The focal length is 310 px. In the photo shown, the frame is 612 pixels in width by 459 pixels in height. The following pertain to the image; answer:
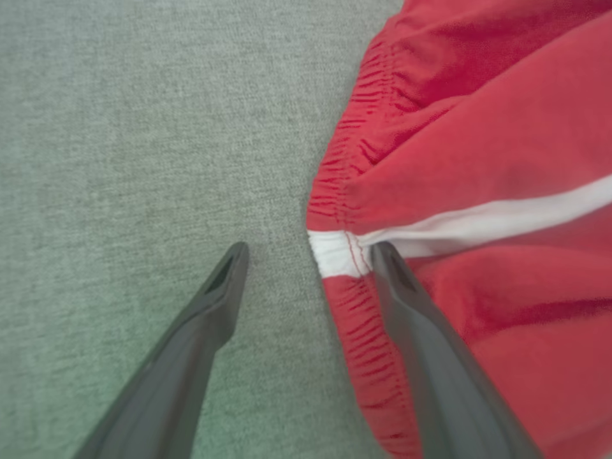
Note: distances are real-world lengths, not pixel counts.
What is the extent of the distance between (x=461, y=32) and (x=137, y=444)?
14.7 centimetres

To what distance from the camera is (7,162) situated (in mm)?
99

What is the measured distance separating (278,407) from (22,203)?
0.104 metres

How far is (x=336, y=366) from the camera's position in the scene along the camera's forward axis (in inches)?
3.88

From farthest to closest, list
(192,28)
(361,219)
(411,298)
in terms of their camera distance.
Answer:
1. (192,28)
2. (361,219)
3. (411,298)

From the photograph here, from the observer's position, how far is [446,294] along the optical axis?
9.2 centimetres

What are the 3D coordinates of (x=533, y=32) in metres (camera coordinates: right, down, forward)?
(0.081, -0.070, 0.106)

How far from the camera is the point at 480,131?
8.9cm

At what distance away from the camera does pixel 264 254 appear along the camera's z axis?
10.3cm

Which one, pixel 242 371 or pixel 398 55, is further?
pixel 398 55

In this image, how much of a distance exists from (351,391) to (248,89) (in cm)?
11.6

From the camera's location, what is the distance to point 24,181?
9.8 centimetres

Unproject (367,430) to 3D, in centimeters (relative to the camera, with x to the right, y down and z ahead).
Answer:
(2.0, 6.6, 9.6)

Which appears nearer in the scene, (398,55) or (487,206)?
(487,206)

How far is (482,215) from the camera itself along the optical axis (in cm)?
9.5

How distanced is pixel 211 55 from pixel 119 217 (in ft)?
0.241

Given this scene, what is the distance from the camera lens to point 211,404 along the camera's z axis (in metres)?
0.090

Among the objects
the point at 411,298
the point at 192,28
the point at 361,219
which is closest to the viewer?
the point at 411,298

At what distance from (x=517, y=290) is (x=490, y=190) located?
31 mm

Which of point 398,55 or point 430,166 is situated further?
point 398,55

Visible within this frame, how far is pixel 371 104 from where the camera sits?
114 millimetres

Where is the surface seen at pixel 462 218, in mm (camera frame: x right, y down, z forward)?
(49, -4, 96)

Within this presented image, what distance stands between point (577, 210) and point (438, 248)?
4.5 cm
